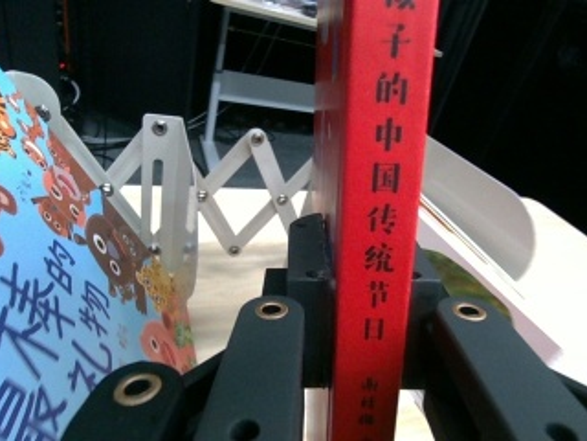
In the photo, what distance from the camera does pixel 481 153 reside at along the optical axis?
1.647m

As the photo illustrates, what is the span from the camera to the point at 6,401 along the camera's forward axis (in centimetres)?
11.9

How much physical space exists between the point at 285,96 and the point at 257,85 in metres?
0.176

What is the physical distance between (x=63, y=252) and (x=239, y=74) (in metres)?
2.284

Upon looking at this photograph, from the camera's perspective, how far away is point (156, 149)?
9.94 inches

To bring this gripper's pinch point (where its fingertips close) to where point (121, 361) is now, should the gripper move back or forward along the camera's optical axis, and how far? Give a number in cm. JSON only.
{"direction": "forward", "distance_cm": 8.0}

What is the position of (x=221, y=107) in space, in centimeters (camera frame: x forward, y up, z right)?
(260.4, 73.5, -46.9)

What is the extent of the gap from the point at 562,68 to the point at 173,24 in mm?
1612

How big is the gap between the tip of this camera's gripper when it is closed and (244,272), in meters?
0.286

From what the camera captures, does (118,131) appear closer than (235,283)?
No

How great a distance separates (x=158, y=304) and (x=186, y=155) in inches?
4.06

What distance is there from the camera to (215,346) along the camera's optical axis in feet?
1.019

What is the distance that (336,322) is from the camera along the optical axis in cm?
6.9

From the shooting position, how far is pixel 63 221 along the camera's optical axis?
0.198 m

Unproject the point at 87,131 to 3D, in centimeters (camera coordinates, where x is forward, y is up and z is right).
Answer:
(193.6, 42.8, -98.9)

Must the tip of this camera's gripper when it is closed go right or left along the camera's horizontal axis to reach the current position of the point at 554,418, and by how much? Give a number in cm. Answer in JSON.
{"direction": "right", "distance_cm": 1.7}

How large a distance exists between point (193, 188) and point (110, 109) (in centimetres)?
199.3

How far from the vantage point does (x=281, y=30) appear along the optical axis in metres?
2.406

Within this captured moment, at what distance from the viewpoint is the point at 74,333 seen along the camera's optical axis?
16.5 cm

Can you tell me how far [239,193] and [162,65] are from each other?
5.453 ft

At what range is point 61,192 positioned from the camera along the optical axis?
20.8cm

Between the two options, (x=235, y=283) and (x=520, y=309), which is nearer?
(x=520, y=309)

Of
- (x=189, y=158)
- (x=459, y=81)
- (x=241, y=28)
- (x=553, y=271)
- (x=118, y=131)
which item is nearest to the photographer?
(x=189, y=158)

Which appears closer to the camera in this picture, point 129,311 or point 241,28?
point 129,311

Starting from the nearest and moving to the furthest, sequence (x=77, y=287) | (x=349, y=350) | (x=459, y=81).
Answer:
(x=349, y=350) → (x=77, y=287) → (x=459, y=81)

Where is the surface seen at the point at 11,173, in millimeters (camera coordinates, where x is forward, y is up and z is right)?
(173, 20, -121)

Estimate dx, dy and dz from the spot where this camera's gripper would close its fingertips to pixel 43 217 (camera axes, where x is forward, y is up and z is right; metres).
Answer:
(0.070, 0.008, -0.127)
